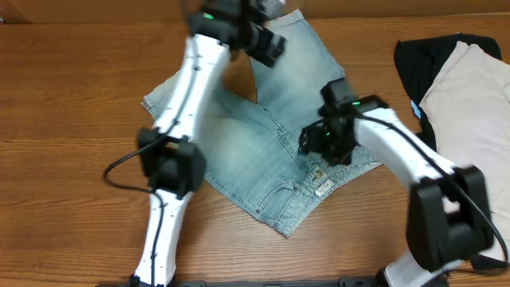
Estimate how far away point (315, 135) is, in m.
0.80
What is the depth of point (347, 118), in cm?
64.3
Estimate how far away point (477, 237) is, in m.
0.47
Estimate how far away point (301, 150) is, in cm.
80.4
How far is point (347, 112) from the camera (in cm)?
63.5
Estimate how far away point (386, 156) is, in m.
0.56
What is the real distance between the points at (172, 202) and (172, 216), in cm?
2.7
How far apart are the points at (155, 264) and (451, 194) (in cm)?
49.5
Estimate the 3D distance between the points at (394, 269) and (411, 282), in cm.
5.5
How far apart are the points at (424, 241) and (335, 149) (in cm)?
32.3
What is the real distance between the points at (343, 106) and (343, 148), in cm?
14.1
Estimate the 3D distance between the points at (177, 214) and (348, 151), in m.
0.40
